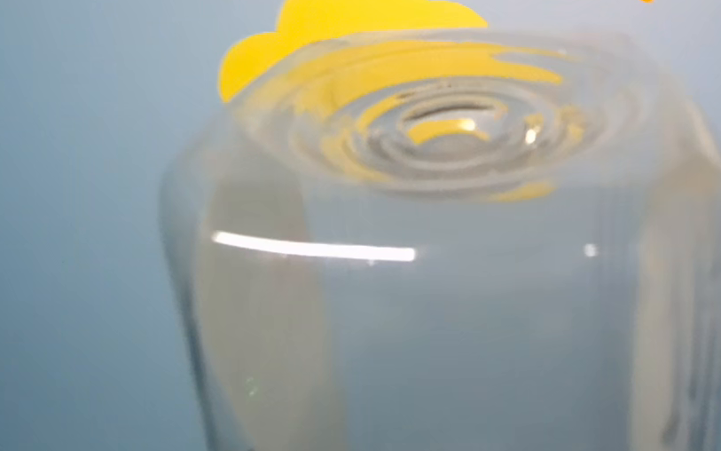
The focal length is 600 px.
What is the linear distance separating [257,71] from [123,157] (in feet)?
0.484

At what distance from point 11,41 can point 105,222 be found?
0.523 ft

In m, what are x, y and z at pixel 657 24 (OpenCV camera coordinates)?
(0.179, -0.111, 0.323)

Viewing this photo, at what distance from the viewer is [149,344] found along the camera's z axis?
58.4cm

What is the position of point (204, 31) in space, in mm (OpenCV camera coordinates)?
(-114, -137, 450)

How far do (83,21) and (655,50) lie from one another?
1.411 feet

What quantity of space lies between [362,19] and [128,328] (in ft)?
1.123

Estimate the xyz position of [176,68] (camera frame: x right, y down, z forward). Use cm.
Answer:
(-13.7, -11.5, 47.2)

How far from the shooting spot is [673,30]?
32.0cm

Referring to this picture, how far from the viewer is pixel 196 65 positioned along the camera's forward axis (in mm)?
464

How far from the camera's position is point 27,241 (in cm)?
60.1

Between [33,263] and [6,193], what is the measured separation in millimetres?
62

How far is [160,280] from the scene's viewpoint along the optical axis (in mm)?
553

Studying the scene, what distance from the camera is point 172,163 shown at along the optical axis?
502mm

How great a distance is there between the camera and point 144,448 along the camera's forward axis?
63.2 centimetres

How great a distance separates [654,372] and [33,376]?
58.8cm

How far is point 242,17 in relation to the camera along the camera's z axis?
0.433m

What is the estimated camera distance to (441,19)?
374mm
